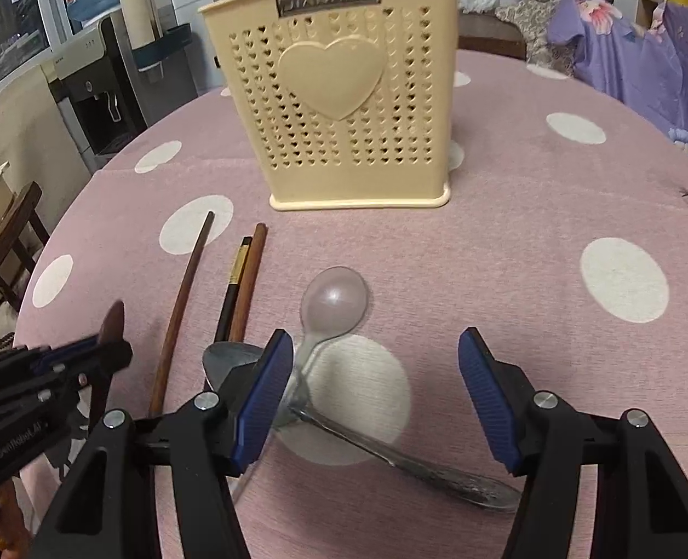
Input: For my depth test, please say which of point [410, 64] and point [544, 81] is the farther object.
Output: point [544, 81]
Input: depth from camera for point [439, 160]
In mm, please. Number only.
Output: 196
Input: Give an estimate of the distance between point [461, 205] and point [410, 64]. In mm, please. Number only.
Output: 108
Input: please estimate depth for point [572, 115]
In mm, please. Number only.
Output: 284
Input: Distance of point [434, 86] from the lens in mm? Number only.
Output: 154
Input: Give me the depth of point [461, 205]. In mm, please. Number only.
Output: 221
